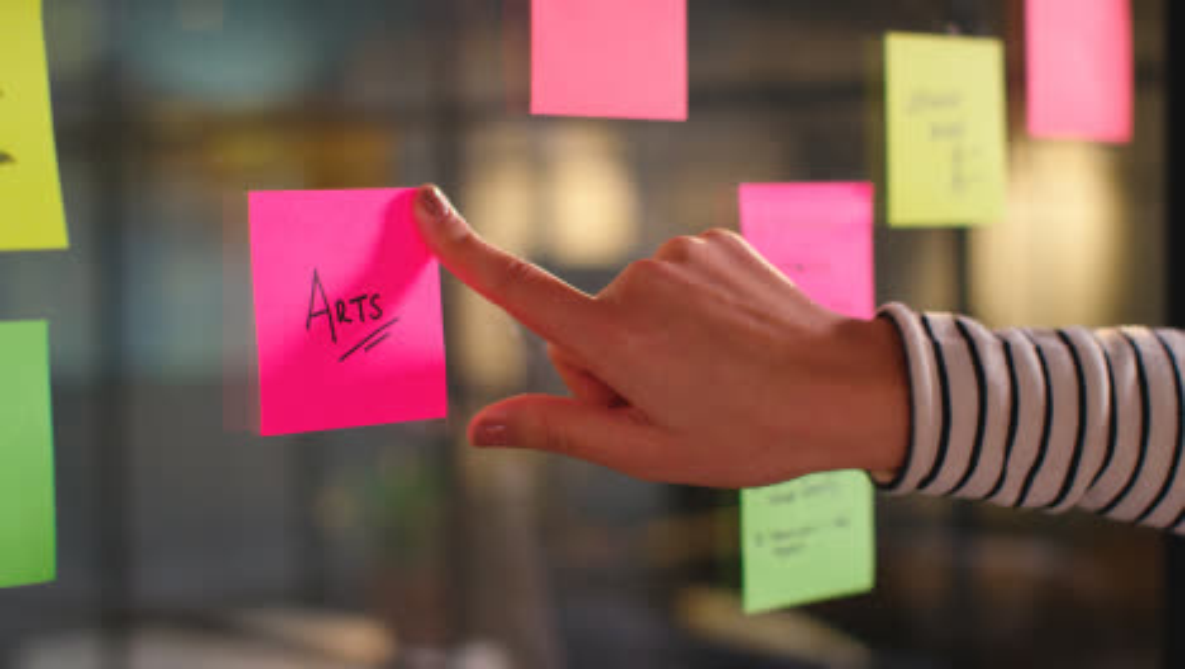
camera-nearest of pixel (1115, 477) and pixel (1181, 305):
Pixel (1115, 477)
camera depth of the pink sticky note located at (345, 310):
36.7 centimeters
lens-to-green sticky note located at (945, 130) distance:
47.9 centimeters
